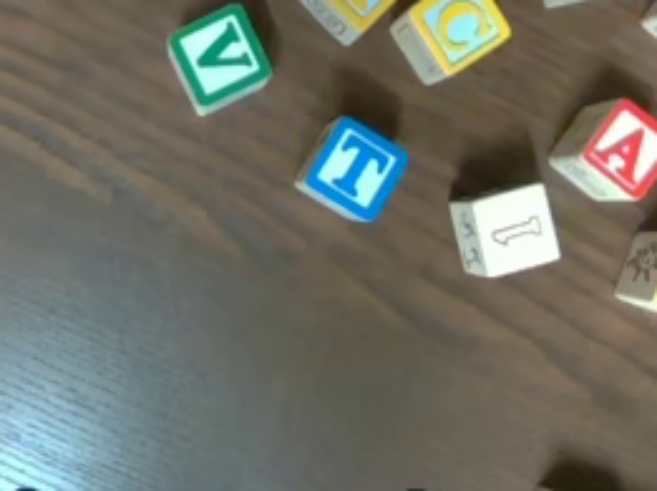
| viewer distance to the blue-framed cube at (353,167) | 30.6cm |
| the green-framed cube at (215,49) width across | 3.2cm |
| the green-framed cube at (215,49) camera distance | 30.2cm |
